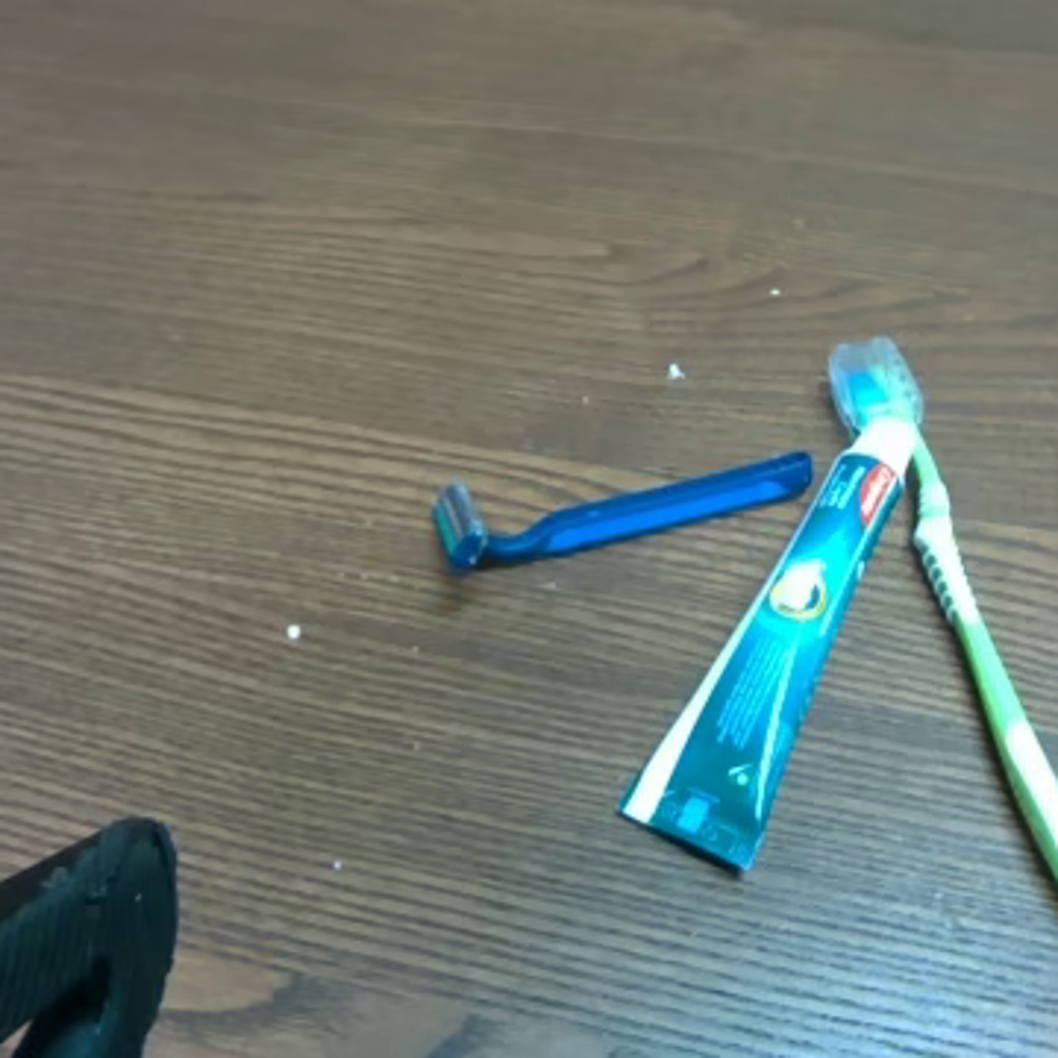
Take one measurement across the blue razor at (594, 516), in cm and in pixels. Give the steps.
Physical size ≈ 10.7 cm
Edges: (436, 530), (791, 499)
Size in pixels = sqrt((791 - 436)^2 + (530 - 499)^2) = 356 px
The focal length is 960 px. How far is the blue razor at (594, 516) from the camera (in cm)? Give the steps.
Distance from the camera = focal length * physical size / size in pixels = 960 * 10.7 / 356 = 28.9 cm
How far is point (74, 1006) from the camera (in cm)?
8.2
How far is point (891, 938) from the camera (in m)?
0.212
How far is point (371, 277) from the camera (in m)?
0.362
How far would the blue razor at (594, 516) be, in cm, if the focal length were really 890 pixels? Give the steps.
Distance from the camera = focal length * physical size / size in pixels = 890 * 10.7 / 356 = 26.8 cm
